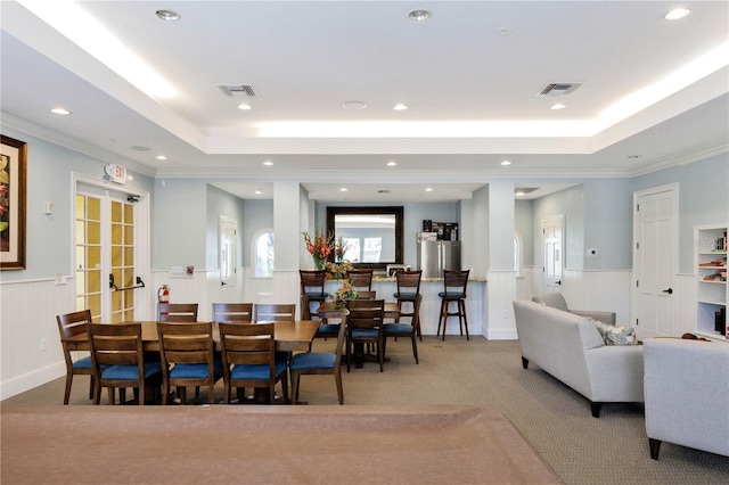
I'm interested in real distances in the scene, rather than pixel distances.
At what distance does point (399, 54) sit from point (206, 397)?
134 inches

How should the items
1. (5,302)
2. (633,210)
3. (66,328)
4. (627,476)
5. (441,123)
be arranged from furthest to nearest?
(633,210), (441,123), (5,302), (66,328), (627,476)

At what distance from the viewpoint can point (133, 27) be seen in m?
3.04

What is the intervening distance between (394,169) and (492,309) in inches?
103

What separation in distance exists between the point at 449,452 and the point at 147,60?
375cm

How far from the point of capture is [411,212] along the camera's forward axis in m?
9.51

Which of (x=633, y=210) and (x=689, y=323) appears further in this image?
(x=633, y=210)

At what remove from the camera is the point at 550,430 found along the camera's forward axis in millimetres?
3281

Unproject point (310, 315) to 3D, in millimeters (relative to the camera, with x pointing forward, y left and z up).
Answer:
(6434, 804, -1092)

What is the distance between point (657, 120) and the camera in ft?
13.8

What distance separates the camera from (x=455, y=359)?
17.7 ft

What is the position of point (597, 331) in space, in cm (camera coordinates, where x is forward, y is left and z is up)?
(357, -192, -74)

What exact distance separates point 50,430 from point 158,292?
558cm

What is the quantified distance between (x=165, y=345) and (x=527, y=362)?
382cm

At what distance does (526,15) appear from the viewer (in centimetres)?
286

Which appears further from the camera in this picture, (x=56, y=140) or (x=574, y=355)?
(x=56, y=140)

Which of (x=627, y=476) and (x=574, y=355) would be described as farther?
(x=574, y=355)

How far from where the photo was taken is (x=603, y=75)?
3.92 m

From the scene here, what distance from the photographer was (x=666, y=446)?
9.93 feet

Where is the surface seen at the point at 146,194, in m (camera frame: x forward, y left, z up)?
(6.33, 3.19, 0.71)

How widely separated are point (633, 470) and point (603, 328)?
1.29 metres

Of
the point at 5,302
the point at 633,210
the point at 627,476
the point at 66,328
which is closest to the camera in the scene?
the point at 627,476

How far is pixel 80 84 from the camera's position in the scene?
321 cm
